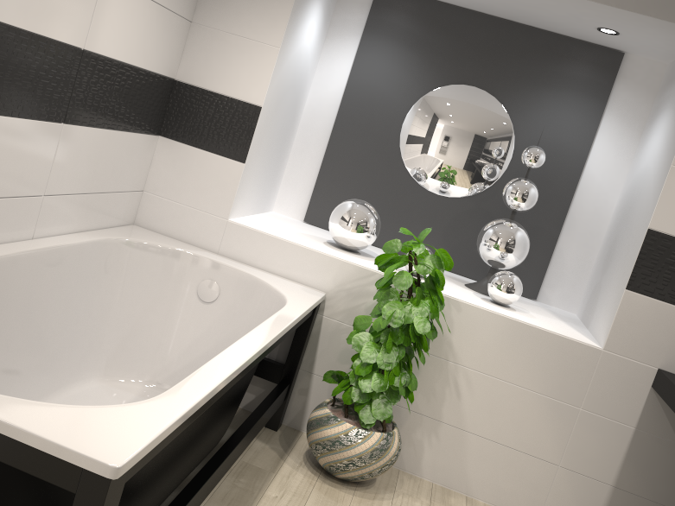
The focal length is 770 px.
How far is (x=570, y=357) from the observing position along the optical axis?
3.43 m

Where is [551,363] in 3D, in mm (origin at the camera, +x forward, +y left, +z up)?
(3444, -944, -485)

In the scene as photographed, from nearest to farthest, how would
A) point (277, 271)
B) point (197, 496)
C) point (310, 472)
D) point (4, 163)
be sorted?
1. point (197, 496)
2. point (4, 163)
3. point (310, 472)
4. point (277, 271)

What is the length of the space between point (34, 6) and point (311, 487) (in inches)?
82.0

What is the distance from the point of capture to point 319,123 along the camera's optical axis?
4.36 m

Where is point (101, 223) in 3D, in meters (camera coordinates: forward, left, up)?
(3.35, 1.05, 0.13)

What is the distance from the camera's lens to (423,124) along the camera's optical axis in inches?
166

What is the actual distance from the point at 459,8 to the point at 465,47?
0.71ft

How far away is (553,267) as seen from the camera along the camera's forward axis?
4.23m

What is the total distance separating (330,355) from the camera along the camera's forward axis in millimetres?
3607

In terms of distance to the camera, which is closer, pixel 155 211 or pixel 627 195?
pixel 155 211

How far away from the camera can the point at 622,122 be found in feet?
13.4

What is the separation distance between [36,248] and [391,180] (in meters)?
2.13

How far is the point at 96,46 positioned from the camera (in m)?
2.80

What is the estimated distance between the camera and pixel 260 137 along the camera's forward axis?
369 cm

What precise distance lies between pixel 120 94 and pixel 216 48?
0.63 metres

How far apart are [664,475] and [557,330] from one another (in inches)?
29.6

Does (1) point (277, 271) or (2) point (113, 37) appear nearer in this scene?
(2) point (113, 37)

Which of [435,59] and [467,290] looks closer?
[467,290]

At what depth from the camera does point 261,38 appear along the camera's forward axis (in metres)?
3.51

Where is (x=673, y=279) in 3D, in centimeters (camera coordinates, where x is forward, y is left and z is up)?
(332, -143, -11)

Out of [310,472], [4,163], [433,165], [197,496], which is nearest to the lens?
[197,496]

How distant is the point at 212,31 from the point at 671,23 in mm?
2015
